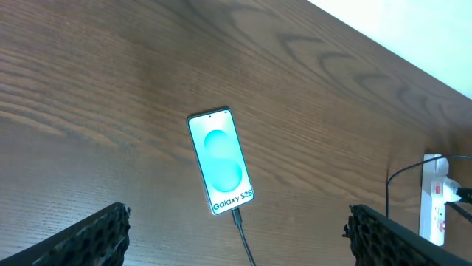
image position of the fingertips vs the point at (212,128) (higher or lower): lower
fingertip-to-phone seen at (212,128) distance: 26.3 cm
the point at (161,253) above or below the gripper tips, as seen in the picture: below
